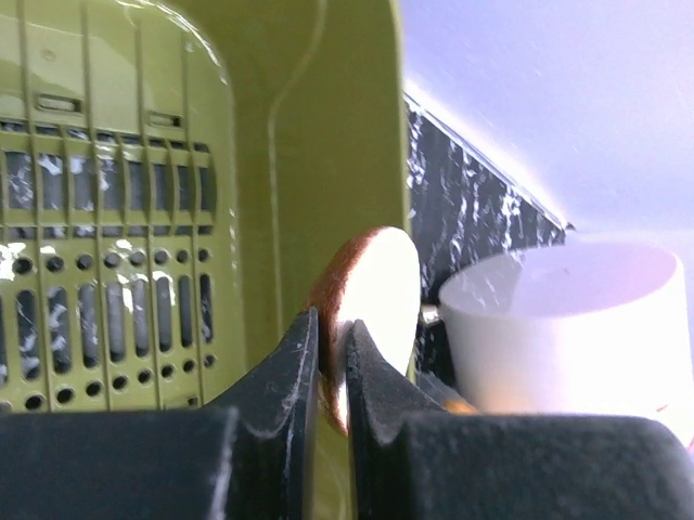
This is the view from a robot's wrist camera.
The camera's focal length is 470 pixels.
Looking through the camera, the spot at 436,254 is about 23.0 inches away.
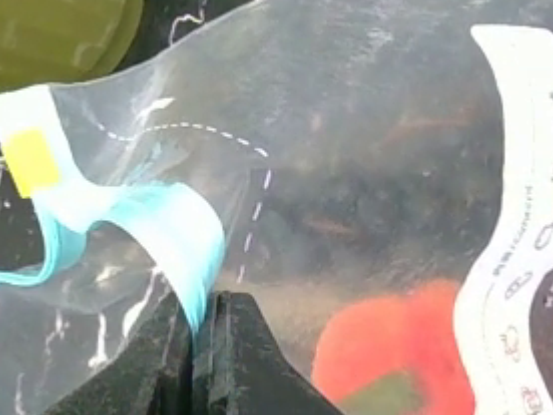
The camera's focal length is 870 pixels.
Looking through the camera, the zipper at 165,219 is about 6.6 inches away.
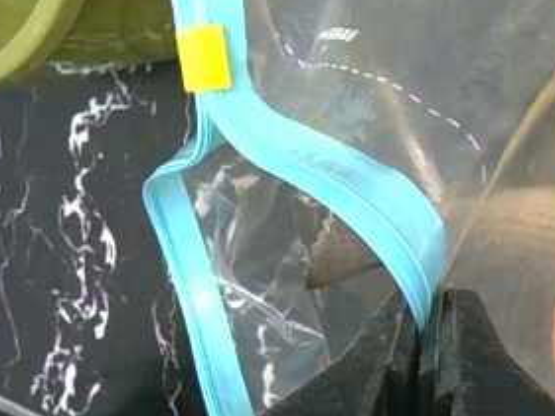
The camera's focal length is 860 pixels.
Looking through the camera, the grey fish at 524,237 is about 6.7 inches away.
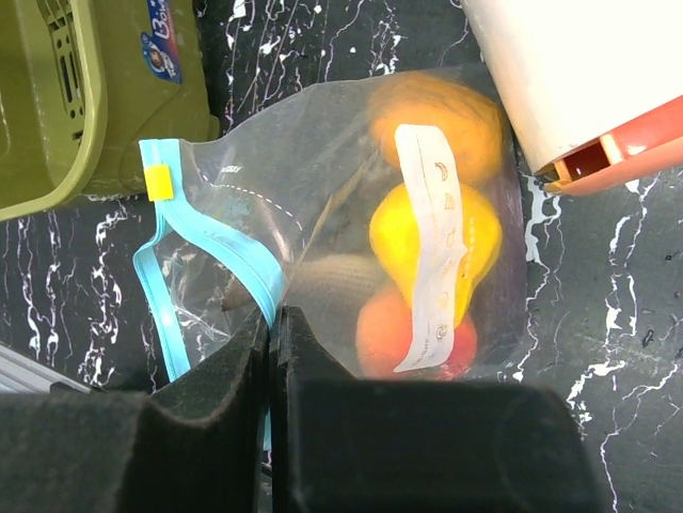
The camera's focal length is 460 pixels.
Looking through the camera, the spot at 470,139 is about 9.8 inches away.
